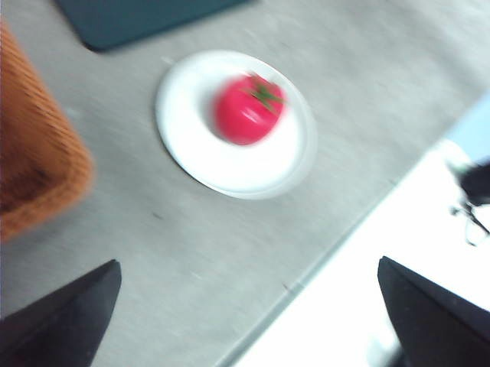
- axial distance tip to the tomato (centimetres): 26.5
- the tomato lateral offset (centimetres): left: 0.5
